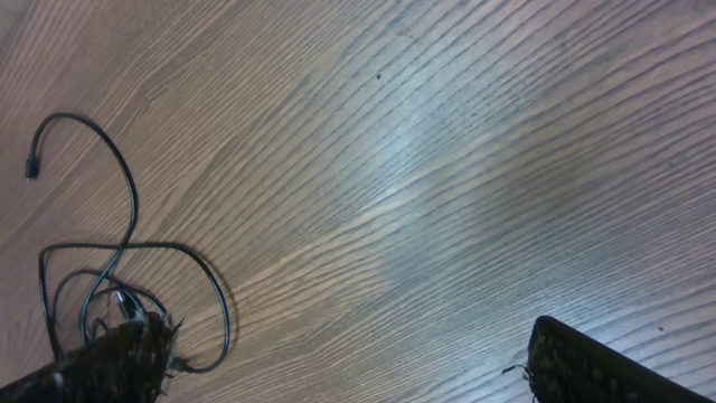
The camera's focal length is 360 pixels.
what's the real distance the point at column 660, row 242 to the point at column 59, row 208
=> ~58.9 centimeters.
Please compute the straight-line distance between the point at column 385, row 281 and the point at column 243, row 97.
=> ~20.7 centimeters.
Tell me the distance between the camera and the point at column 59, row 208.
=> ~42.6 centimeters.
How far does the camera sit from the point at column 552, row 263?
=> ~27.2 centimeters.
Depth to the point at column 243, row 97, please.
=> ~32.6 centimeters.
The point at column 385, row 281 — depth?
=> ~31.6 centimeters.
